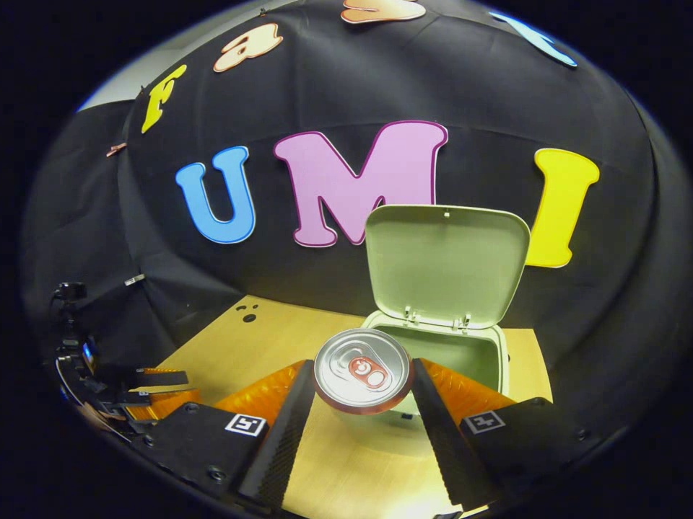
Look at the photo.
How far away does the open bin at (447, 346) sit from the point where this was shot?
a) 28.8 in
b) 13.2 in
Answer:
b
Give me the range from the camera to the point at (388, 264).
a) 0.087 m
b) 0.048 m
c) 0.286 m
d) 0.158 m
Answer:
c
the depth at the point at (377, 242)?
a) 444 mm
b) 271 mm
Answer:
b
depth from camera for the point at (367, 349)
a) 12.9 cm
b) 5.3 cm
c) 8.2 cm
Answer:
a
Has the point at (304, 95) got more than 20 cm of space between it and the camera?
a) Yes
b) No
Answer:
a
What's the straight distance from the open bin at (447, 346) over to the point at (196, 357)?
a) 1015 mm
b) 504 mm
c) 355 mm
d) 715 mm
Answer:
d
